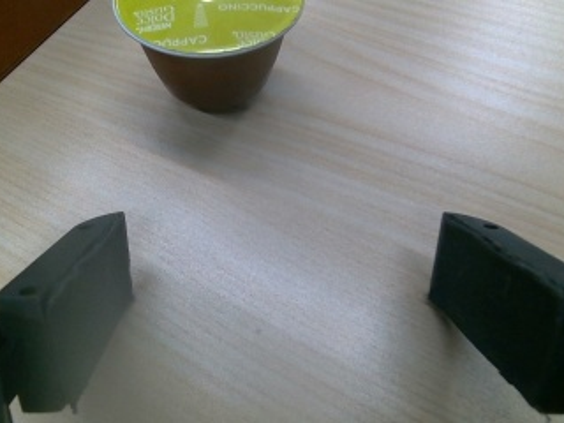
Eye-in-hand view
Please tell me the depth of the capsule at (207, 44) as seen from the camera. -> About 9.6 centimetres
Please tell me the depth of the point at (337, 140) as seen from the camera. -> About 13.3 centimetres
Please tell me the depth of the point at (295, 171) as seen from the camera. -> About 12.7 centimetres
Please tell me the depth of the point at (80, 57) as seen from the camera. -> About 14.5 centimetres
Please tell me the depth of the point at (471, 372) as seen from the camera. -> About 10.2 centimetres
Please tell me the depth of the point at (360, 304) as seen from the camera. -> About 10.8 centimetres
